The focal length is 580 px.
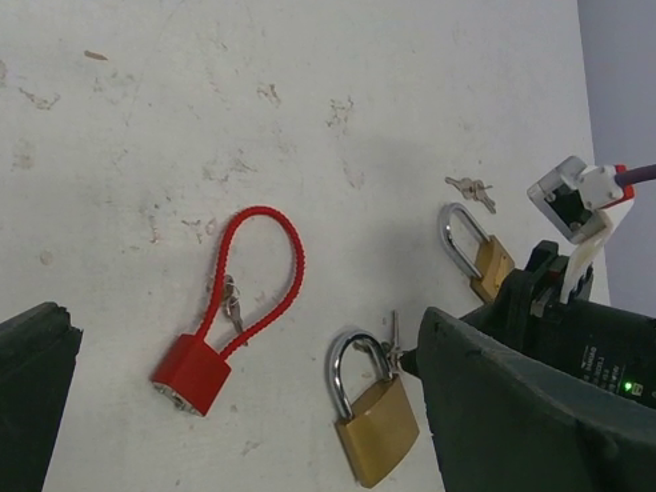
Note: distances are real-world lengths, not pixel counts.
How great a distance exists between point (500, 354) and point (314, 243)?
0.953 ft

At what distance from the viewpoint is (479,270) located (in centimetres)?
54.4

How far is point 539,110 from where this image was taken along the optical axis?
0.700 m

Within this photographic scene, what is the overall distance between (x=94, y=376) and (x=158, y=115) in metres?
0.145

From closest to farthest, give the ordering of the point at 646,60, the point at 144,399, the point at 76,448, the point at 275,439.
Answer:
1. the point at 76,448
2. the point at 144,399
3. the point at 275,439
4. the point at 646,60

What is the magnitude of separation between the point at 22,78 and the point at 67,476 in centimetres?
19.1

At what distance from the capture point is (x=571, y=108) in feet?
2.541

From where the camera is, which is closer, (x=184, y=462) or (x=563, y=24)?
(x=184, y=462)

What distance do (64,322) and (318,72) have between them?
1.060ft

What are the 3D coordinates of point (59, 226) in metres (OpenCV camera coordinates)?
(-0.130, -0.010, 0.267)

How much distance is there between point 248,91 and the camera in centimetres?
36.8

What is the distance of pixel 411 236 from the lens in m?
0.484

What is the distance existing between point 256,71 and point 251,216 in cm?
9.7

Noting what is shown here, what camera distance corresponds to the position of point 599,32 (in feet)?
2.878

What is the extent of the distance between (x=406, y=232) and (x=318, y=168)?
0.353 feet

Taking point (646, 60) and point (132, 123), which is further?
point (646, 60)

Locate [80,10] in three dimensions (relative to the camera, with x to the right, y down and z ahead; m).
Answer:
(-0.128, -0.123, 0.286)

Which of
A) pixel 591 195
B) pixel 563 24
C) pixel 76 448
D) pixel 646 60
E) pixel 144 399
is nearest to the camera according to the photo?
pixel 76 448

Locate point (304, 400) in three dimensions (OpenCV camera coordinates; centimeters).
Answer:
(-1.6, 10.1, 37.6)

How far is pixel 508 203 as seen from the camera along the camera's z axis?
2.028 ft

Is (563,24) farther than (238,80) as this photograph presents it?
Yes

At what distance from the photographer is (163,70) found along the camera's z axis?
321 mm

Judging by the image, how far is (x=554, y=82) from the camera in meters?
0.740
